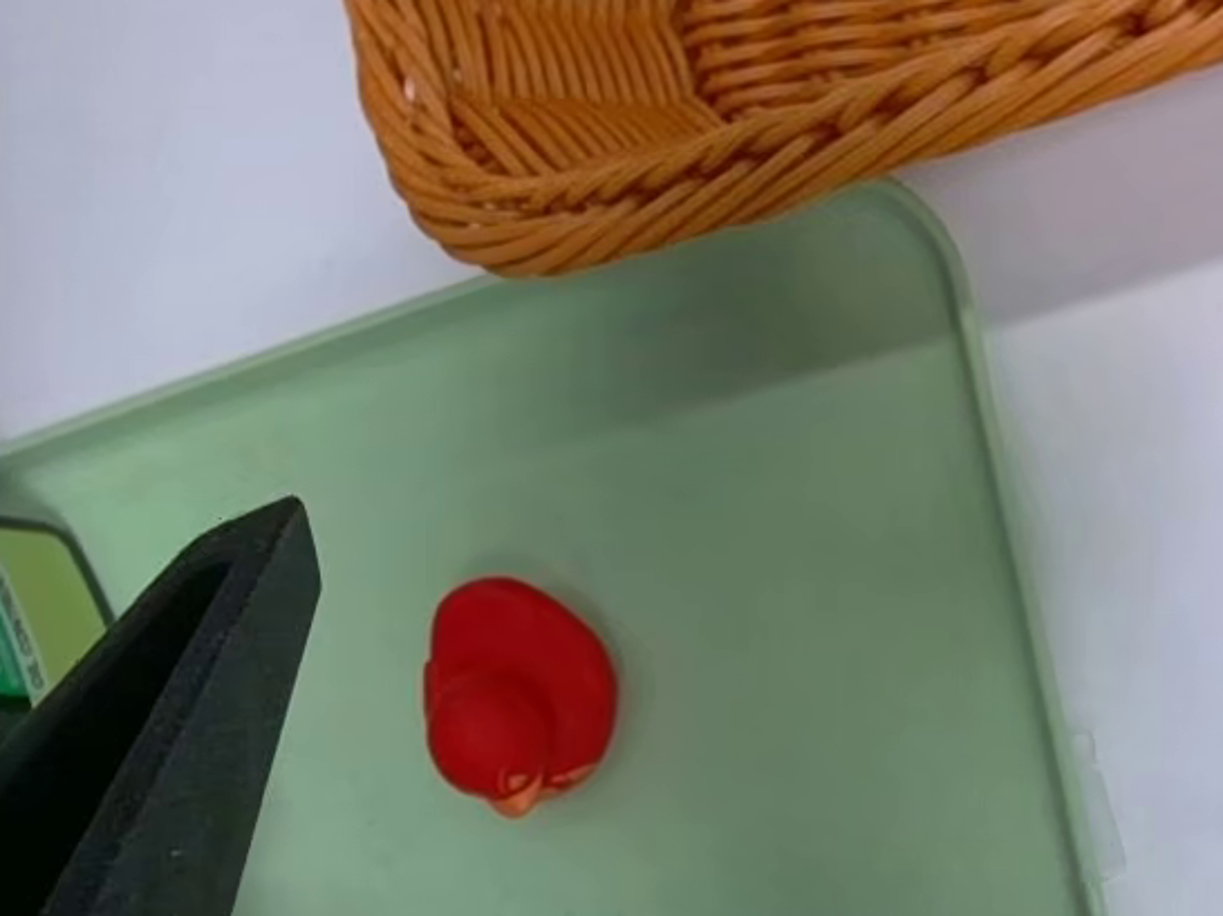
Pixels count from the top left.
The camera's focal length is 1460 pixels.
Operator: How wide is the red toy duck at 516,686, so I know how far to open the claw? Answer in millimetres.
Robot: 43 mm
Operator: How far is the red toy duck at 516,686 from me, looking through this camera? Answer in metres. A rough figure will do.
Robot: 0.31 m
